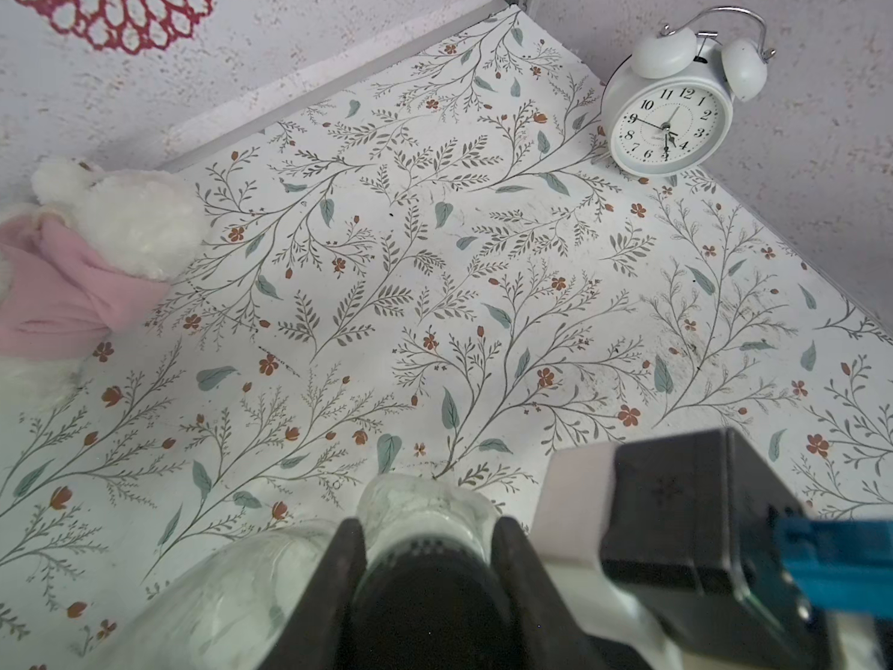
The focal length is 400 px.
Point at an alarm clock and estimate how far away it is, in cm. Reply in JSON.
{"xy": [669, 94], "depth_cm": 36.4}
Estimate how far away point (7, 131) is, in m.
0.344
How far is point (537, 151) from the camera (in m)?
0.440
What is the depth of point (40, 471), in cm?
30.2
